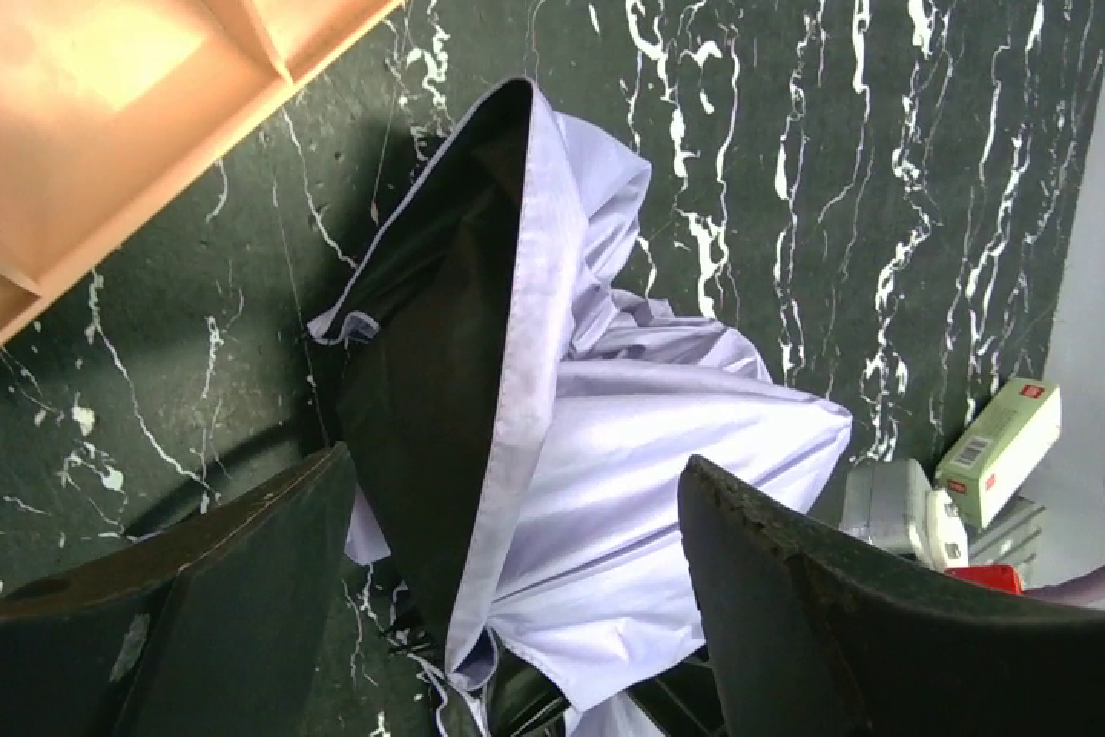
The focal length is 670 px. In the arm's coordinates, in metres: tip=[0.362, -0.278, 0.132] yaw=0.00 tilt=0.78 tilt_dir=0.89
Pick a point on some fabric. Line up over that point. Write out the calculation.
Fabric: pixel (634, 390)
Spot straight below the gripper: (494, 443)
Gap right in the picture ~ 0.061 m
Gap up in the picture ~ -0.003 m
Picture right, in the arm's axes = (cos(yaw), sin(yaw)) = (cos(0.00), sin(0.00)) = (1.000, 0.000)
Picture up, in the arm's axes = (-sin(yaw), cos(yaw)) = (0.000, 1.000)
Move = gap right * picture right + gap up * picture up = 0.061 * (1.000, 0.000) + (-0.003) * (0.000, 1.000) = (0.061, -0.003) m
Target = tip + move = (0.362, -0.278) + (0.061, -0.003) = (0.423, -0.281) m
Length of the move = sqrt(0.061**2 + (-0.003)**2) = 0.061 m
Already lined up (within 0.02 m)? 0.061 >= 0.02, so no
